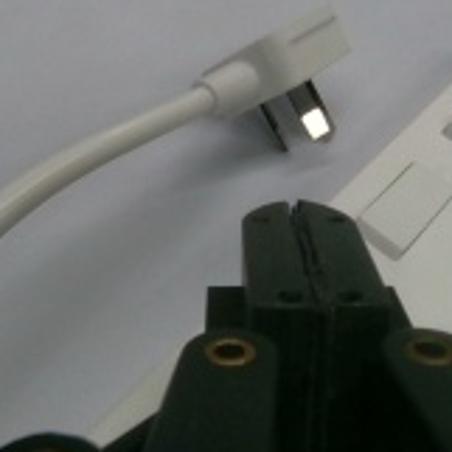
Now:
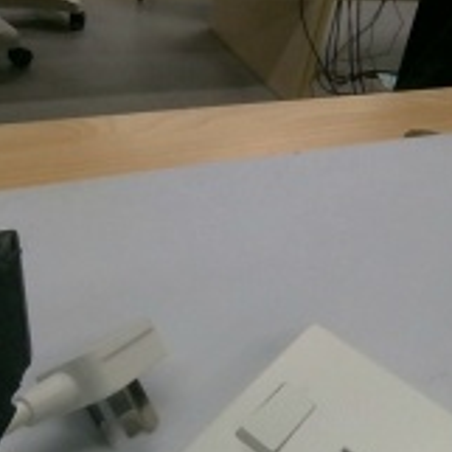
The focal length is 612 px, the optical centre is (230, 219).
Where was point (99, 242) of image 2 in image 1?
out of view
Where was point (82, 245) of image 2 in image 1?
out of view
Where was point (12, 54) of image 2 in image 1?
out of view
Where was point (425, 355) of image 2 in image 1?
out of view
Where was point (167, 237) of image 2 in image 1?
out of view
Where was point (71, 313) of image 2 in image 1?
[220, 20]
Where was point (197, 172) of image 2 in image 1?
out of view
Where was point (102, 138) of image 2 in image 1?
out of view
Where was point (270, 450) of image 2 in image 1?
out of view
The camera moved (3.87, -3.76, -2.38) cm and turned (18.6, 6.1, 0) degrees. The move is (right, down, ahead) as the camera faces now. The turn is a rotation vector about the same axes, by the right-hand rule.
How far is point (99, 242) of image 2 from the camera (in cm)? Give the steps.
In image 1: out of view, so can't triangulate
Depth ≈ 29.4 cm
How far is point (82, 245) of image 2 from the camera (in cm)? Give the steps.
In image 1: out of view, so can't triangulate
Depth ≈ 29.0 cm
